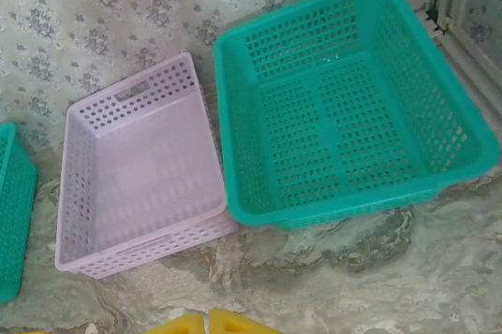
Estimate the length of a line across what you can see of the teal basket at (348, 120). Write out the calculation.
Physical size ≈ 26.4 cm
Edge pixels: (223, 154), (450, 67)
Size in pixels = √((450 - 223)² + (154 - 67)²) = 243 px
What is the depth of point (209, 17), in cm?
58.7
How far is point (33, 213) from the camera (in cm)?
69.4
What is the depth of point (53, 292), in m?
0.577
